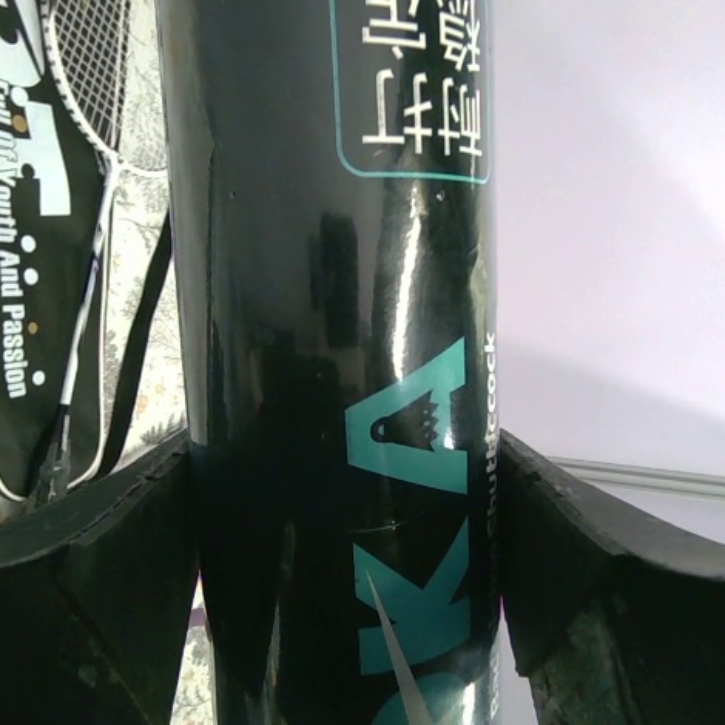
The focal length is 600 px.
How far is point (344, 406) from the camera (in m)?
0.097
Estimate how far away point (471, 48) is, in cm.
10.0
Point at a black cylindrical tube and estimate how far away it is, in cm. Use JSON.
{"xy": [327, 107], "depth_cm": 9.1}
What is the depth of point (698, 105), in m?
0.594
